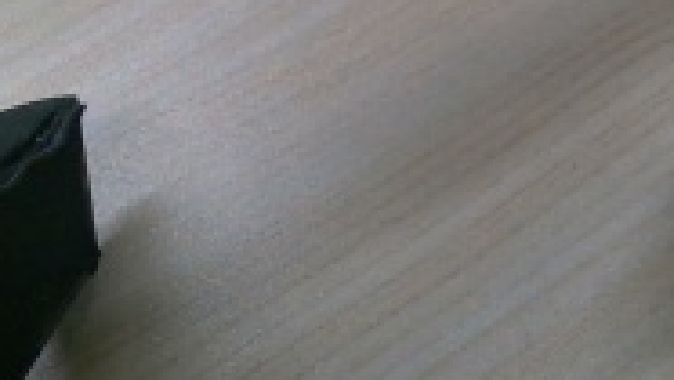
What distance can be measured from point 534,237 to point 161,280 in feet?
0.16

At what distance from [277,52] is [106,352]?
47 millimetres

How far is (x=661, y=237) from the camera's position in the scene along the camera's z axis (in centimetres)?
10.5

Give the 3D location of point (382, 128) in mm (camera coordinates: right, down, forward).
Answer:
(6, -9, 111)

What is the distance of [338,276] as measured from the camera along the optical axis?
105mm

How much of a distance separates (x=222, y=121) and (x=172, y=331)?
29mm

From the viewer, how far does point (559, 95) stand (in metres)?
0.11

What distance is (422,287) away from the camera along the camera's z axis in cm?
10.4

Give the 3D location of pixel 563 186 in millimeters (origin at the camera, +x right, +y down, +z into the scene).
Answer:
(31, -1, 107)

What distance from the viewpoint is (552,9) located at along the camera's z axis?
11.6 cm

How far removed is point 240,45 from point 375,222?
3.4 cm

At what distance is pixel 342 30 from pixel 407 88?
14 mm

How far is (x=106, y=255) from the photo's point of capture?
0.350ft

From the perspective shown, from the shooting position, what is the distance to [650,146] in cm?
10.9

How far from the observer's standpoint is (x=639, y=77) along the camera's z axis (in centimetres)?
11.2

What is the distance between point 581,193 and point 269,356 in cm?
4.7

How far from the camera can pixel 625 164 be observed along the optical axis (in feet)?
0.35

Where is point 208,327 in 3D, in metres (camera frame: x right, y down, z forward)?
(-0.016, 0.017, 0.103)
